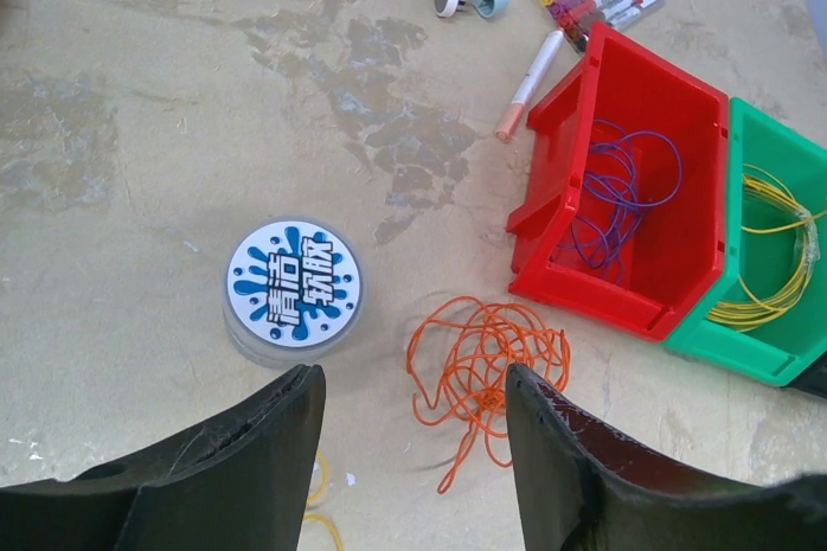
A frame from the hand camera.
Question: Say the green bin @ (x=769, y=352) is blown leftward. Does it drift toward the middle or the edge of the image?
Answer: the middle

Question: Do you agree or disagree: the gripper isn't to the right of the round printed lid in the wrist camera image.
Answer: disagree

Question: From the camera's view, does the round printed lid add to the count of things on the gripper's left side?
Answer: yes

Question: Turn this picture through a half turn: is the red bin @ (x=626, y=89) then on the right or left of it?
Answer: left

